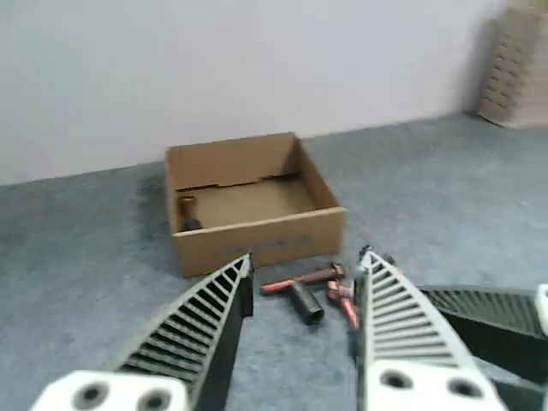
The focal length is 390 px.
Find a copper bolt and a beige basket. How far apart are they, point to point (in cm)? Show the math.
Copper bolt: pixel (334, 271), depth: about 33.8 cm
Beige basket: pixel (515, 94), depth: about 56.9 cm
Offset across the image: about 37.4 cm
Depth offset = 56.9 - 33.8 = 23.1 cm
Total distance = sqrt(offset across the image^2 + depth offset^2) = sqrt(37.4^2 + 23.1^2) = 44.0 cm
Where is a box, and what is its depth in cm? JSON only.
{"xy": [265, 201], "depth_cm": 43.6}
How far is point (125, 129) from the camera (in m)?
0.473
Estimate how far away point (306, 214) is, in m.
0.340
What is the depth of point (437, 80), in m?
0.590
